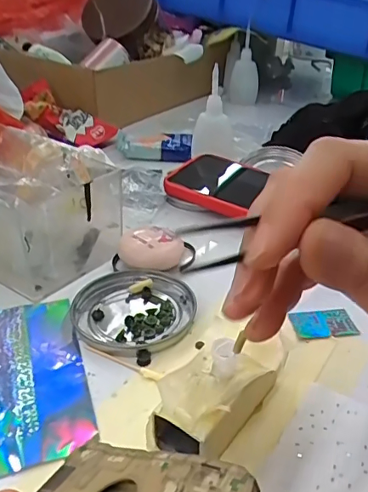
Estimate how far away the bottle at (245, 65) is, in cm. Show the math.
Edges: (249, 19), (240, 104)
Physical size ≈ 13.0 cm
Size in pixels = √((249 − 240)² + (104 − 19)²) = 85 px
Focal length ≈ 480 px
Distance from the camera = focal length × physical size ÷ size in pixels = 480 × 13.0 ÷ 85 = 73.4 cm
